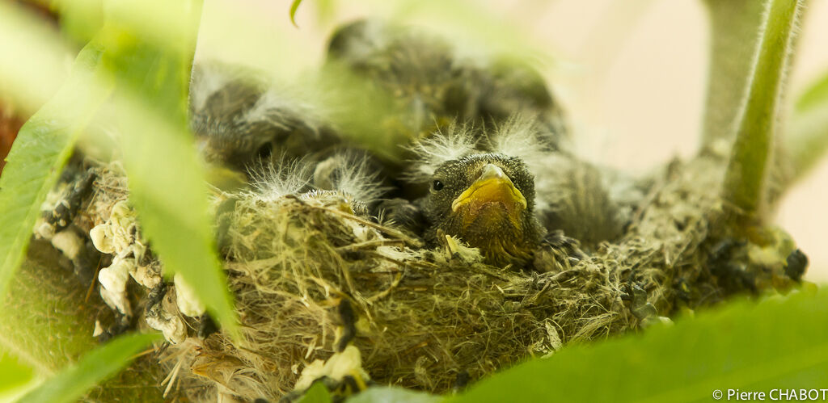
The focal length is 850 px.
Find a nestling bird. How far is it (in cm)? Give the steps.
Position in the image: (445, 79)
Endpoints: (331, 41), (563, 121)
Size in pixels = sqrt((563 - 331)**2 + (121 - 41)**2) = 245 px
Physical size ~ 4.8 cm
Depth = focal length * physical size / size in pixels = 850 * 4.8 / 245 = 16.7 cm
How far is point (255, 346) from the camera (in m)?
0.109
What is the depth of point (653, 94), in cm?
21.0
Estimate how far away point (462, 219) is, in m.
0.131
